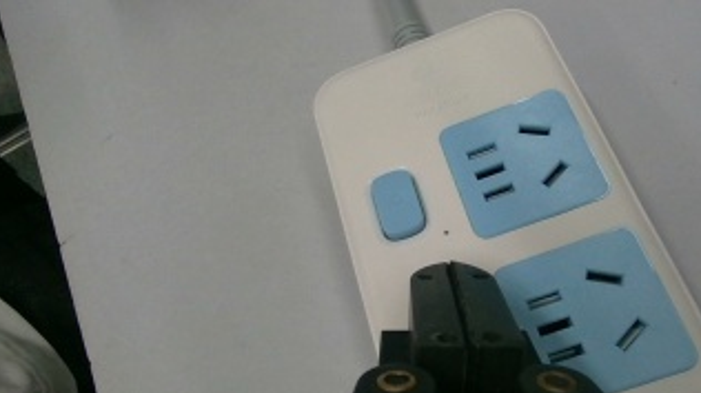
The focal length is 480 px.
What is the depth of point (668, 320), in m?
0.10
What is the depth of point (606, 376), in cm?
10.1
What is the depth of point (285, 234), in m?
0.16
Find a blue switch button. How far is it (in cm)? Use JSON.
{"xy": [398, 205], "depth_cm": 12.4}
